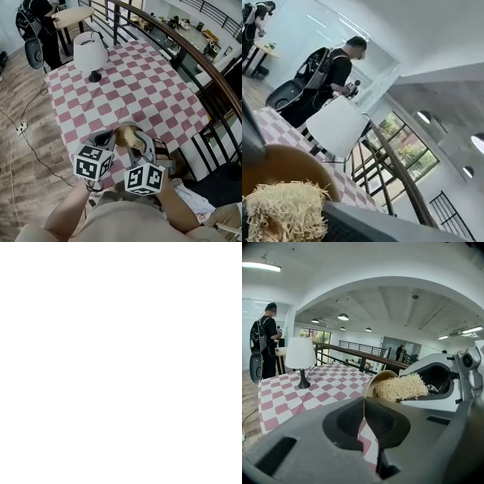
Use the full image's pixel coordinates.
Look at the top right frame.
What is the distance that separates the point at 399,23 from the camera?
3265 millimetres

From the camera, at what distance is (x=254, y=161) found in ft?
0.349

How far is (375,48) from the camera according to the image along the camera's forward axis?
3580 millimetres

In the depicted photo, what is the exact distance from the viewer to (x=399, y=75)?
3.633 m

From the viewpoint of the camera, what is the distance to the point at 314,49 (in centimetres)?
334.3

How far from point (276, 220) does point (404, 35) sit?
3.849m

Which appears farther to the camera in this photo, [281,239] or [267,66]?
[267,66]

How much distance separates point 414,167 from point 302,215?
716.1cm

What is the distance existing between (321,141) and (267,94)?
2.985 m

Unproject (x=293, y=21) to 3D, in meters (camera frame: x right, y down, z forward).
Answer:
(-1.381, -2.331, 3.130)

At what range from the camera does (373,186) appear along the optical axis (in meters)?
5.527

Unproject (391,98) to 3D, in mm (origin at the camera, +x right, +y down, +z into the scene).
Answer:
(961, -725, 5748)

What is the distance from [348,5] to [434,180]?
6.751m

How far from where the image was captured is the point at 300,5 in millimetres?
3069

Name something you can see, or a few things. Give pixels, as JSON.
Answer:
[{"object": "bowl", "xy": [274, 169]}]

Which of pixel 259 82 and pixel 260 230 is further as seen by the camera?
pixel 259 82

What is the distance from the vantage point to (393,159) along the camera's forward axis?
5.284ft

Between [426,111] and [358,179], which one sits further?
[426,111]
